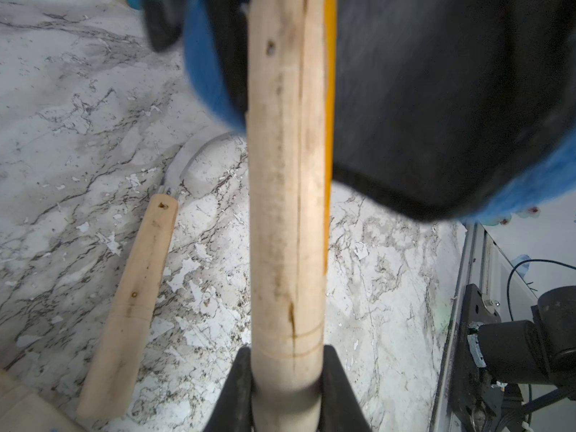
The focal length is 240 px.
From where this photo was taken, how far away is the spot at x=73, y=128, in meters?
0.179 meters
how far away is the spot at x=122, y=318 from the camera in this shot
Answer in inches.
5.1 inches
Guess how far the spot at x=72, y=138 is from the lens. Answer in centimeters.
17.5 centimeters
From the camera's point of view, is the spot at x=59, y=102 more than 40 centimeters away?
no
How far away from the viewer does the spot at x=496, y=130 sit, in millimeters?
64 millimeters
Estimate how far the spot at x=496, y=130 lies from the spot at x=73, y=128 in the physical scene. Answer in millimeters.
248 millimeters
